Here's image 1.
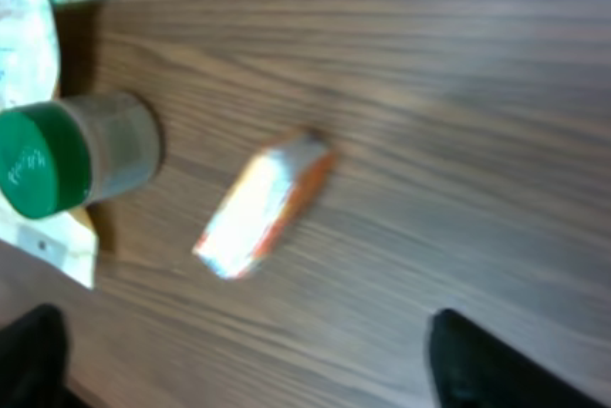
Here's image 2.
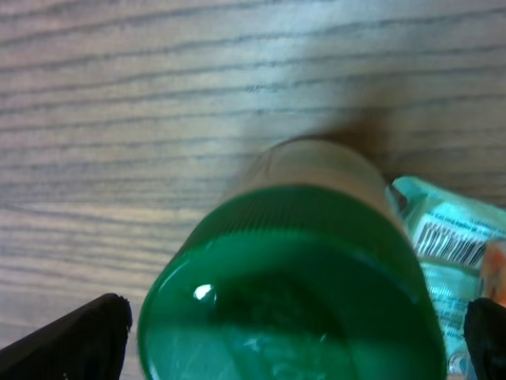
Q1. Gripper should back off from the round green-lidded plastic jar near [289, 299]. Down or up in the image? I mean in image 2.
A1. down

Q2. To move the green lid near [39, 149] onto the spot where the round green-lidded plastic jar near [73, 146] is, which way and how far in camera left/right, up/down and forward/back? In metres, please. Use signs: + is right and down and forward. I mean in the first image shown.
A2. [+0.016, -0.002, +0.006]

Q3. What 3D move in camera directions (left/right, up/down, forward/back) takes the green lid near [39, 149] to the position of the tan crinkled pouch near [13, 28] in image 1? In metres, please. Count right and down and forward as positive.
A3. [-0.044, -0.082, +0.056]

